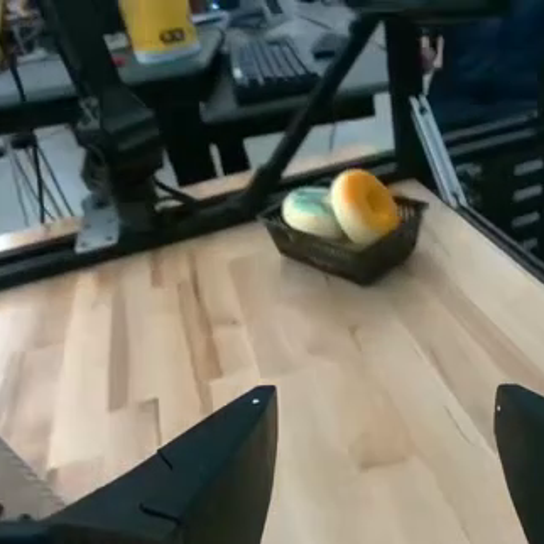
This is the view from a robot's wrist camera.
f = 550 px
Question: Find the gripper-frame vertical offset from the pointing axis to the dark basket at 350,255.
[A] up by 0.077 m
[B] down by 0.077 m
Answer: [B]

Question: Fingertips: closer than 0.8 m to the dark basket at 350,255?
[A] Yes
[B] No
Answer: [A]

